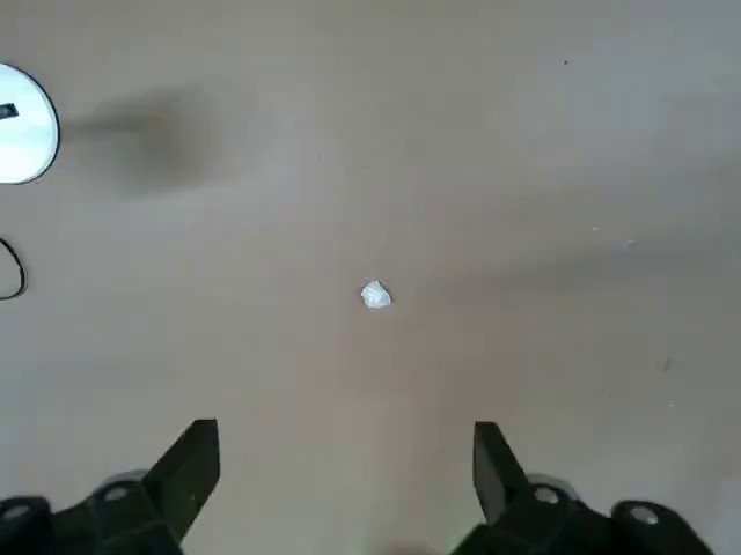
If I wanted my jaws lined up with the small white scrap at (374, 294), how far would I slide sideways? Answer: Right: 0.004 metres
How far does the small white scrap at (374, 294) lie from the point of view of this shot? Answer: 0.567 metres
